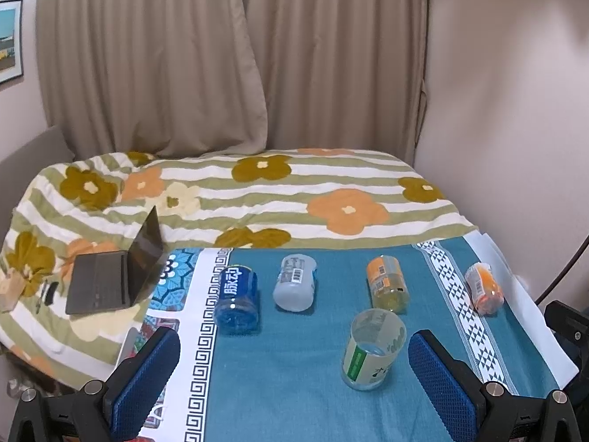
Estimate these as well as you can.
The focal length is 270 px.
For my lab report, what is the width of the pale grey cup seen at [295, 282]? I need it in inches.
2.2 inches.
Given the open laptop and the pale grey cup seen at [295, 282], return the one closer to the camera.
The pale grey cup.
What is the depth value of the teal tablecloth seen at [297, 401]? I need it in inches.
12.2 inches.
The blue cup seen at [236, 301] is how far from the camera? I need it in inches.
14.1 inches.
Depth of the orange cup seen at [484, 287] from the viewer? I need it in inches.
15.2 inches.
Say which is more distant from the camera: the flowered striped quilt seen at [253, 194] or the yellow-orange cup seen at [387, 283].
The flowered striped quilt.
